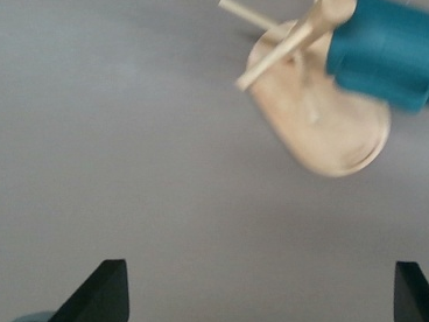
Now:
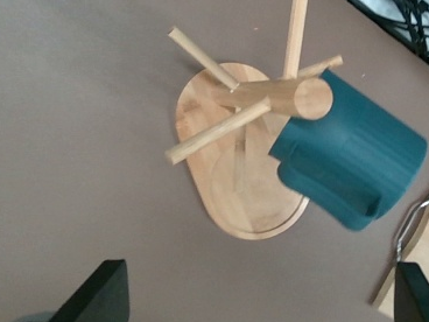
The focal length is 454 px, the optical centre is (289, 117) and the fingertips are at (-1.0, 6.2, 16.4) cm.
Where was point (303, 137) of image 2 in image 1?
[347, 47]
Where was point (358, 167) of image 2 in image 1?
[402, 61]
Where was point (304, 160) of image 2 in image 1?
[353, 67]
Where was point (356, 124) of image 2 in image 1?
[390, 25]
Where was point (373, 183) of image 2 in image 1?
[419, 72]
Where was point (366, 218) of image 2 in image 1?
[419, 101]
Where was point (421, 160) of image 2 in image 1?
out of view
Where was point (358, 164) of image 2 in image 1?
[401, 58]
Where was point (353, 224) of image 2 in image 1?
[410, 109]
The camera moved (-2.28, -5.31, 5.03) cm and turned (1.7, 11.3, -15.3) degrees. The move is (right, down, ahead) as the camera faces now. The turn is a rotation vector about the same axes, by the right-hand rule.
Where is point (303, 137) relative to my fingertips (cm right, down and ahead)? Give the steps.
Same point in image 1: (347, 47)
Lens distortion: small
With the camera's turn undone = (347, 47) rotated by (-1.7, -11.3, 15.3) degrees = (273, 67)
Shift in y = 67 - 137 = -70 px
Pixels from centre = 67 - 117 = -50 px
Depth = (focal length * move down - pixels from centre * move ahead) / shift = (454 * (-5.31) - (-50) * 5.03) / (-70) = (-2410.74 - (-251.5)) / (-70) = -2159.24 / (-70) = 30.8 cm
Right of the camera = (x - centre x) * depth / focal length = (303 - 289) * 30.8 / 454 = 0.9 cm
Down from the camera = (y - centre y) * depth / focal length = (137 - 117) * 30.8 / 454 = 1.4 cm
From the fingertips = (right, down, depth) - fingertips = (0.9, 1.4, 30.8) - (-1.0, 6.2, 16.4) = (1.9, -4.8, 14.4) cm
Would closing now pinch that exact spot? no
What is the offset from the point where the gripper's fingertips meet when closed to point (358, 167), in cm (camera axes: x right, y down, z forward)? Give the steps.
Same point in image 1: (402, 61)
Lens distortion: small
With the camera's turn undone = (402, 61) rotated by (-1.7, -11.3, 15.3) degrees = (320, 95)
Shift in y = 95 - 167 = -72 px
Pixels from centre = 95 - 117 = -22 px
Depth = (focal length * move down - pixels from centre * move ahead) / shift = (454 * (-5.31) - (-22) * 5.03) / (-72) = (-2410.74 - (-110.66)) / (-72) = -2300.08 / (-72) = 31.9 cm
Right of the camera = (x - centre x) * depth / focal length = (358 - 289) * 31.9 / 454 = 4.8 cm
Down from the camera = (y - centre y) * depth / focal length = (167 - 117) * 31.9 / 454 = 3.5 cm
From the fingertips = (right, down, depth) - fingertips = (4.8, 3.5, 31.9) - (-1.0, 6.2, 16.4) = (5.8, -2.7, 15.5) cm
Would closing now pinch that exact spot? no
